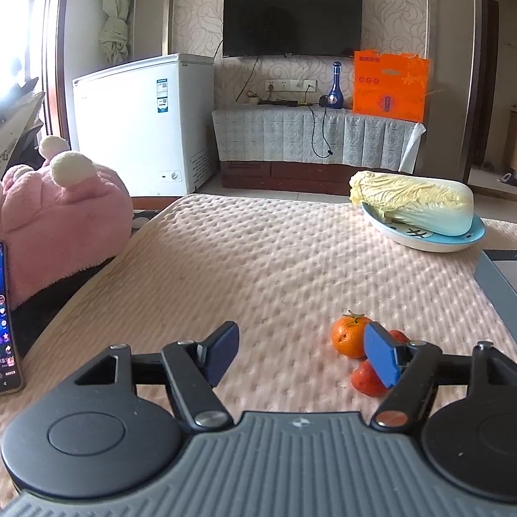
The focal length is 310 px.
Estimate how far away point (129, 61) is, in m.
1.727
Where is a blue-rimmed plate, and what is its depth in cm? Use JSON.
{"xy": [392, 231], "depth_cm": 39.5}
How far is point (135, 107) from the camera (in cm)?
140.1
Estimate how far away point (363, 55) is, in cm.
134.8
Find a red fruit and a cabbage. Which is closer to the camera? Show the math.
Red fruit: pixel (365, 381), depth ≈ 21.0 cm
Cabbage: pixel (438, 205), depth ≈ 40.9 cm
Comparison: 21.0 < 40.9
Closer: red fruit
